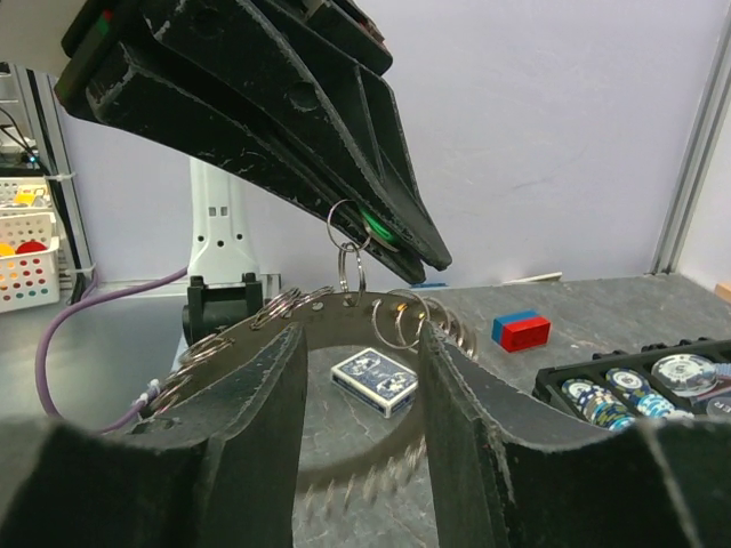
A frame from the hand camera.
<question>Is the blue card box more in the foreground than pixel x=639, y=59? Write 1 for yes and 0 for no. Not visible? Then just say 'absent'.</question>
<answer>1.</answer>
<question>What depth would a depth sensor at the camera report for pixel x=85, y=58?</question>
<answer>5.2 inches.</answer>
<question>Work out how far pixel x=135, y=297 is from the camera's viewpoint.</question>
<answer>29.3 inches.</answer>
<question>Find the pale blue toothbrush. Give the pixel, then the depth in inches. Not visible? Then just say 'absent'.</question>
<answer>absent</answer>
